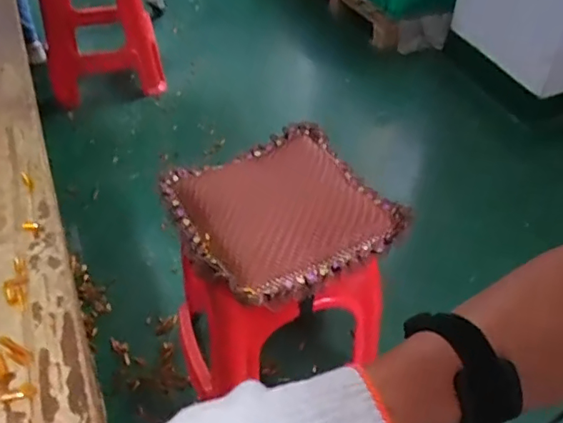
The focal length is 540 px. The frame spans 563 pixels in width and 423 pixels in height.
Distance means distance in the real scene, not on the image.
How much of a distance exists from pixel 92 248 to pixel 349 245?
894 millimetres

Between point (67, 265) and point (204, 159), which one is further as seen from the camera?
point (204, 159)

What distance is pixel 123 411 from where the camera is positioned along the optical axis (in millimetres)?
1168

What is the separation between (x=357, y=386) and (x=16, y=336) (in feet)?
0.966

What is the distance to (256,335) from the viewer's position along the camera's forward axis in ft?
2.977

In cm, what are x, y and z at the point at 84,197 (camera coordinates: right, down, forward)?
(-58.9, -4.2, 160.4)

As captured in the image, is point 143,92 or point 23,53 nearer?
point 23,53

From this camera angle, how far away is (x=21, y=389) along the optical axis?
38.9 cm

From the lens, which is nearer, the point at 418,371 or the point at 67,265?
the point at 418,371

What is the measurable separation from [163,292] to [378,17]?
1.725 metres

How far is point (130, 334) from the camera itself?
1312 mm

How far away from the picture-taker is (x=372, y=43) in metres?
2.623

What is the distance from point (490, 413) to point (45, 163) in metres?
0.498

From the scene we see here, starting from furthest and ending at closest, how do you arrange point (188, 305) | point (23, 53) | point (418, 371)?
point (188, 305) > point (23, 53) > point (418, 371)

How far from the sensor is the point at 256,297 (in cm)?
76.0

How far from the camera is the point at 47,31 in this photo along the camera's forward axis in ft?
6.269

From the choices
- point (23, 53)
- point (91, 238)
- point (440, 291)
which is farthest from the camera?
point (440, 291)

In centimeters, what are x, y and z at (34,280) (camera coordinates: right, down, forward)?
(-21.2, 5.9, 46.0)

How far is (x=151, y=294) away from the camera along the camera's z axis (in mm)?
1373

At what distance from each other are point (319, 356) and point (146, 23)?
1319mm

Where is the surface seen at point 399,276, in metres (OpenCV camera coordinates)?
(0.451, 0.246, 2.043)

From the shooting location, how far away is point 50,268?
0.469m

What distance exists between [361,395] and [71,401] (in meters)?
0.231
